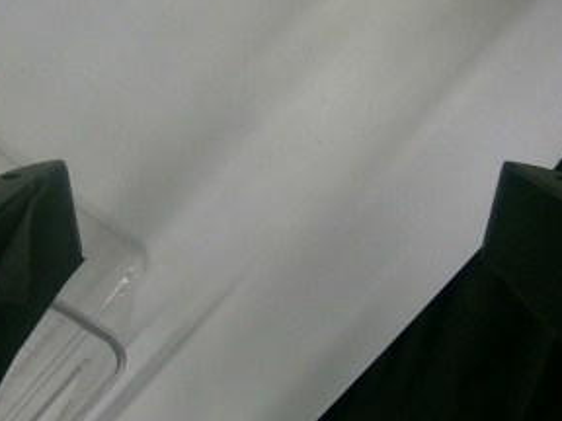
**Could you estimate how far point <393, 38> is from the camera in m?**
0.190 metres.

**Camera distance of point <159, 4> in m?**
0.165 metres.

**Taking 0.58 metres as the threshold, is point <496, 322> beyond it from the camera? Return a boolean.**
False

**Report the depth value at point <358, 400>. Report lengths in m.**
0.281 metres.

**From where this photo was taken, how far away is point <176, 225> in m?**
0.192 metres.

